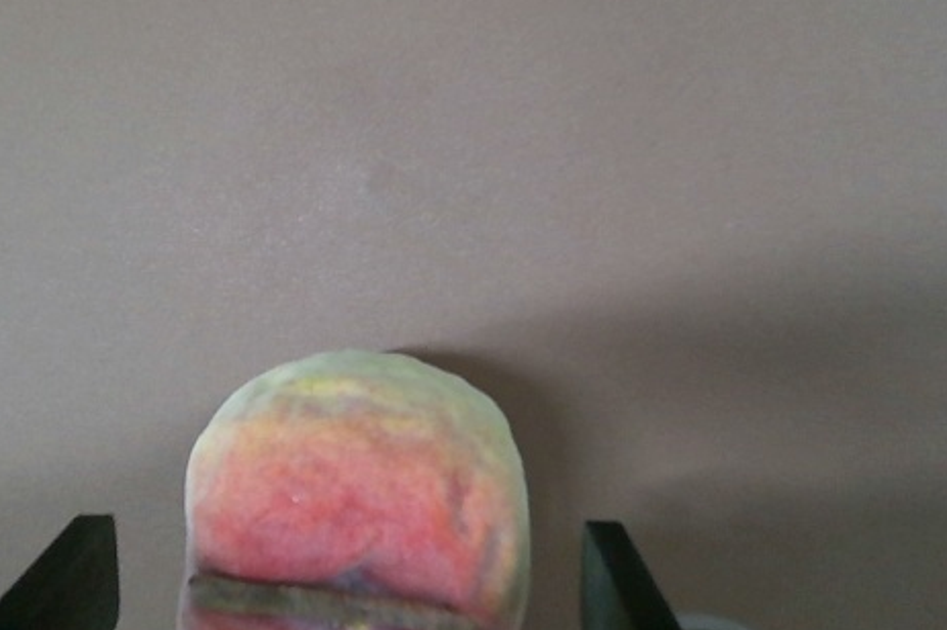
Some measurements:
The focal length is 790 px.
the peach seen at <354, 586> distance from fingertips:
24 mm
